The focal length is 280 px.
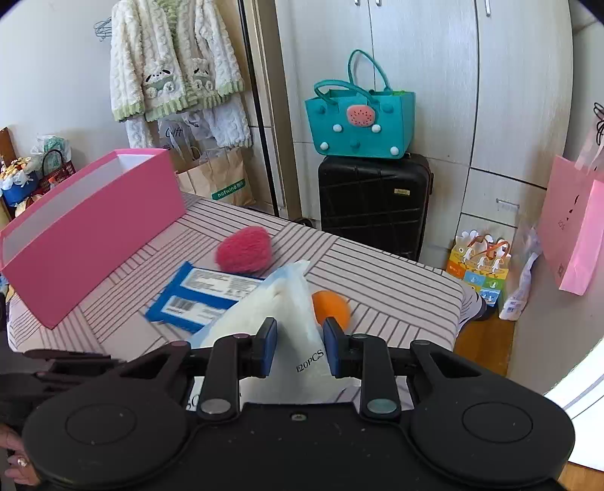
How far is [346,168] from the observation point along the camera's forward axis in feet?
2.72

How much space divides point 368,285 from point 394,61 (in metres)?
0.85

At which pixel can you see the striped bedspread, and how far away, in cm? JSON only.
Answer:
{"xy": [378, 272], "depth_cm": 28.5}

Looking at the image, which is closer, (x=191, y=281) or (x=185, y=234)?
(x=191, y=281)

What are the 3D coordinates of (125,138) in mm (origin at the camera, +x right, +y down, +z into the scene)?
(-1032, -741, 1339)

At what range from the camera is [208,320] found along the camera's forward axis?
24.1 cm

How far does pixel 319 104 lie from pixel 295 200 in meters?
0.61

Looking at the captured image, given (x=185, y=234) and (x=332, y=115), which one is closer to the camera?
(x=185, y=234)

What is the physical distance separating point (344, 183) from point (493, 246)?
62.5 centimetres

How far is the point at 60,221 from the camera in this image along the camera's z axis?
0.24m

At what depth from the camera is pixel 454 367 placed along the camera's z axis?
2.86 inches

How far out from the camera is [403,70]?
0.72m

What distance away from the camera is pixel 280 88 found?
1.15 m

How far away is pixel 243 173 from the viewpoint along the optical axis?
132.0 centimetres

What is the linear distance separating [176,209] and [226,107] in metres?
1.01

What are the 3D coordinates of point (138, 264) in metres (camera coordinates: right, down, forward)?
(-0.215, 0.002, 0.338)

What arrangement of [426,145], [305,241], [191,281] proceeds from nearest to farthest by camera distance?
1. [191,281]
2. [305,241]
3. [426,145]

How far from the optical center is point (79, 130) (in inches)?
42.68
